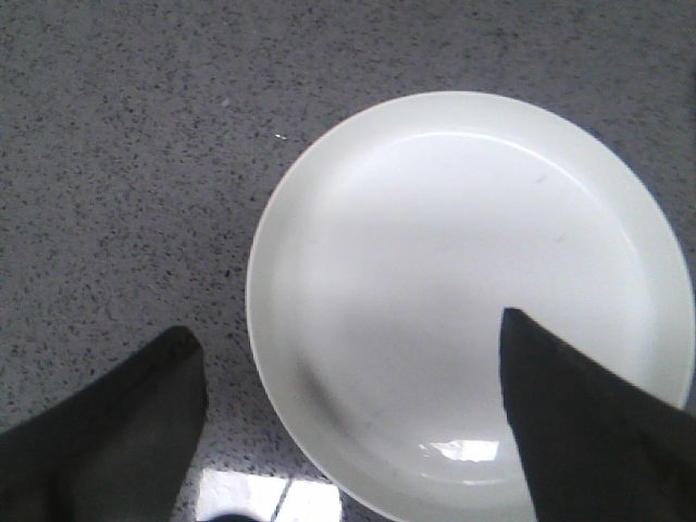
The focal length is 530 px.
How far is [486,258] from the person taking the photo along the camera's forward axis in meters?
0.248

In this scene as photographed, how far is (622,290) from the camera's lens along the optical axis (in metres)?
0.238

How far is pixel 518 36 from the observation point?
0.283m

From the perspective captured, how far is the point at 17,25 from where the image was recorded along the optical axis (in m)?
0.298

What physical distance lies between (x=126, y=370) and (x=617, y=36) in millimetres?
288

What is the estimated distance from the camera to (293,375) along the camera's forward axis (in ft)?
0.760

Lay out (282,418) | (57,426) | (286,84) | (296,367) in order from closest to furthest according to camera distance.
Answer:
(57,426) < (282,418) < (296,367) < (286,84)

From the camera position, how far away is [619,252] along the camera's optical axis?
9.47 inches

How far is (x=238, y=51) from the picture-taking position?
28.6 centimetres

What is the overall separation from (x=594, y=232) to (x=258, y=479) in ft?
0.604

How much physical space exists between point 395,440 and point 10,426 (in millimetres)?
169

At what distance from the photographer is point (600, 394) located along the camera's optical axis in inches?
3.17

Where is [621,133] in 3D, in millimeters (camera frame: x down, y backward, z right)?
(-51, -265, 134)

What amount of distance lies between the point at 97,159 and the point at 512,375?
23.8cm

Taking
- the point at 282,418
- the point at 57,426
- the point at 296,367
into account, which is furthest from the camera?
the point at 296,367

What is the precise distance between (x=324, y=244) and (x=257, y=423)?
3.36 inches

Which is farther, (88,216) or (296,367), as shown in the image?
(88,216)

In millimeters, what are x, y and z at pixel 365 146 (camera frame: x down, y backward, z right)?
(-44, -257, 8)

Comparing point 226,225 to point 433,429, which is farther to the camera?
point 226,225

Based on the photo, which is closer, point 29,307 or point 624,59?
point 29,307

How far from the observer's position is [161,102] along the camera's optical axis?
0.279m

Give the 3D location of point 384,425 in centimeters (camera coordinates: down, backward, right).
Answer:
(8.0, -22.7, 1.5)

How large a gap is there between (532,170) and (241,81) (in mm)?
154
